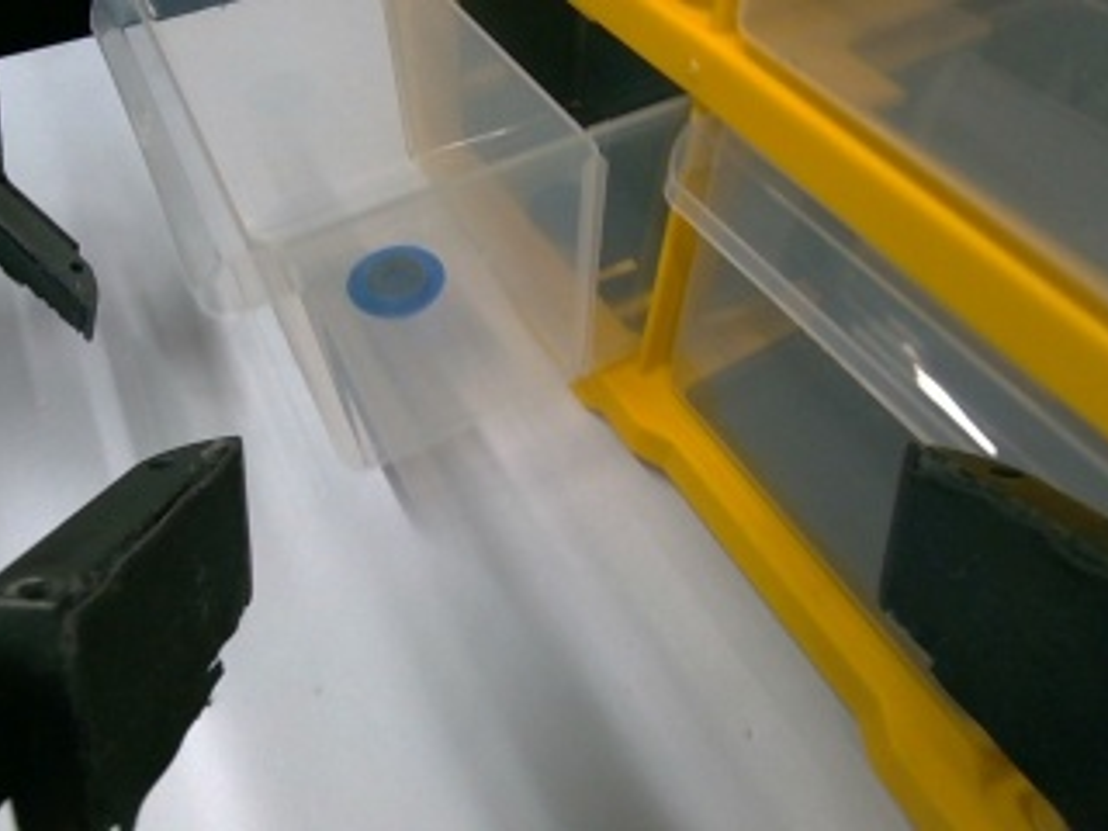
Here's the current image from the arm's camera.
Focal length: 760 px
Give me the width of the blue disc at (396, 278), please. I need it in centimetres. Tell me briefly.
Roughly 2.0cm.
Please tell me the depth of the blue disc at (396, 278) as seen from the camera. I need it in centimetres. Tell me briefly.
Depth: 15.0cm.
